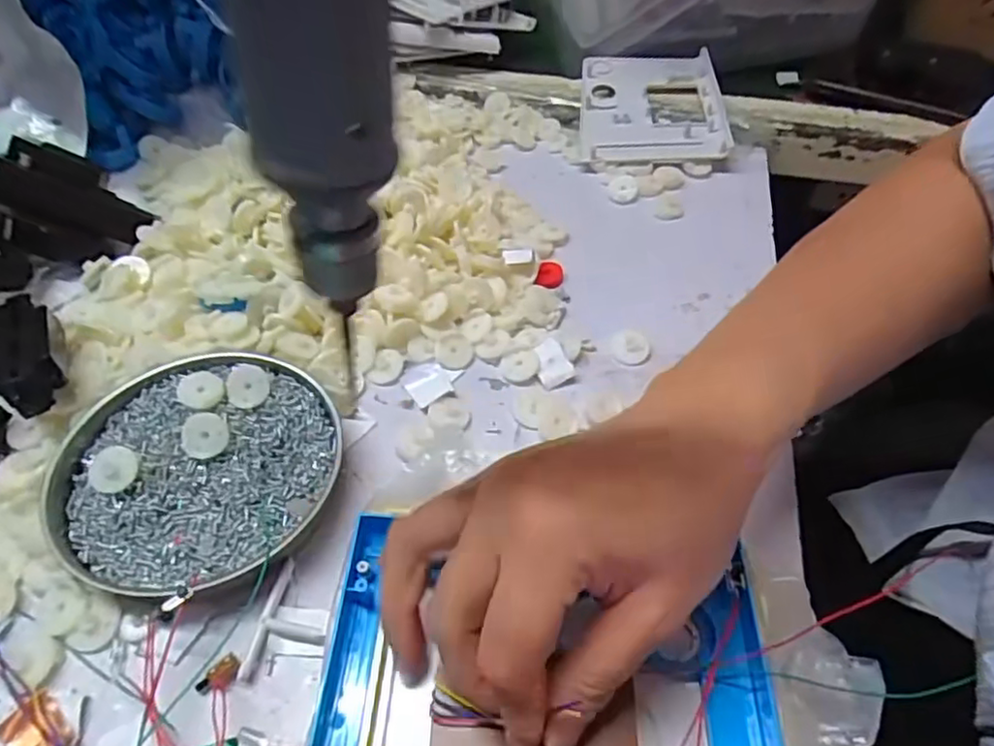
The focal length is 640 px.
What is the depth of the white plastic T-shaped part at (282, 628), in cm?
28.6
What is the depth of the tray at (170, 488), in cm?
32.9
